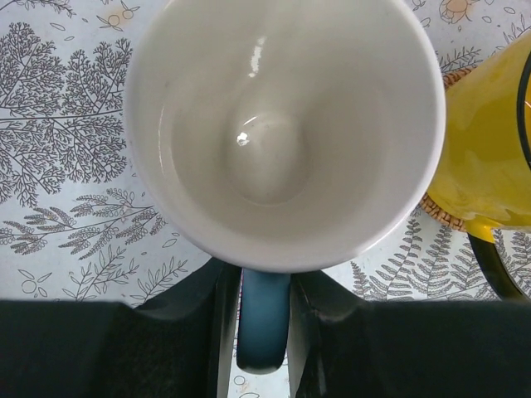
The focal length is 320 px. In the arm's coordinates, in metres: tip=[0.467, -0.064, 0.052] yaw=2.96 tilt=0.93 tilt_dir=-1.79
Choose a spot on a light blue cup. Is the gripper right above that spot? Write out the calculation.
Light blue cup: at (274, 124)
Where the gripper would land: (259, 243)
Gap right in the picture ≈ 0.007 m
Gap up in the picture ≈ 0.053 m
Picture right, in the arm's axes = (cos(yaw), sin(yaw)) = (cos(2.96), sin(2.96)) = (-0.984, 0.181)
Picture up, in the arm's axes = (-sin(yaw), cos(yaw)) = (-0.181, -0.984)
Move = gap right × picture right + gap up × picture up = 0.007 × (-0.984, 0.181) + 0.053 × (-0.181, -0.984) = (-0.016, -0.051) m
New position = tip + move = (0.467, -0.064) + (-0.016, -0.051) = (0.451, -0.115) m
Length of the move = √((-0.016)² + (-0.051)²) = 0.053 m
Lined up (within 0.02 m)? 0.053 ≥ 0.02, so no
